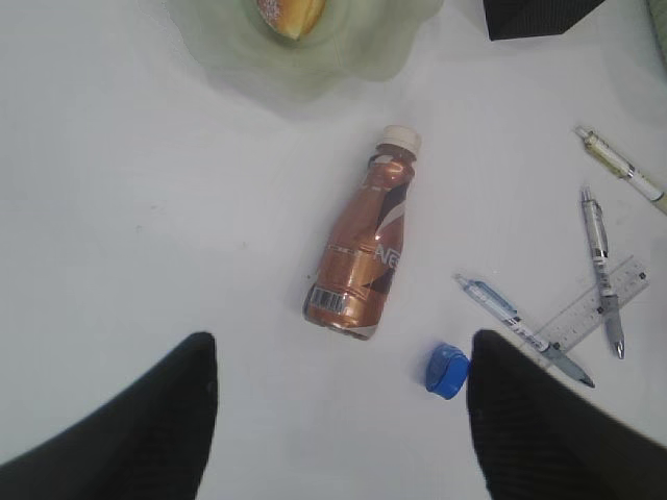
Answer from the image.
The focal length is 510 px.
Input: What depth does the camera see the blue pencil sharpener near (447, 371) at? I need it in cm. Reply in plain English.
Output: The distance from the camera to the blue pencil sharpener near (447, 371) is 38.8cm.
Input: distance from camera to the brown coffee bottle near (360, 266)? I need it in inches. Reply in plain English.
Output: Measured from the camera, the brown coffee bottle near (360, 266) is 14.3in away.
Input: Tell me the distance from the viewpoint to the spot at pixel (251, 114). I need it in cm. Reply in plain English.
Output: From the lens, the spot at pixel (251, 114) is about 41.9cm away.
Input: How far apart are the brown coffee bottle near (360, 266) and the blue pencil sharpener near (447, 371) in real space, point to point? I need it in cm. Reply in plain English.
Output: The straight-line distance between the brown coffee bottle near (360, 266) and the blue pencil sharpener near (447, 371) is 10.8cm.
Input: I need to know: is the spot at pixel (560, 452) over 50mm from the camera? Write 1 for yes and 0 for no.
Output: 1
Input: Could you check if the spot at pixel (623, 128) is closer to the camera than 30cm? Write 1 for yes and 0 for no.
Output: 0
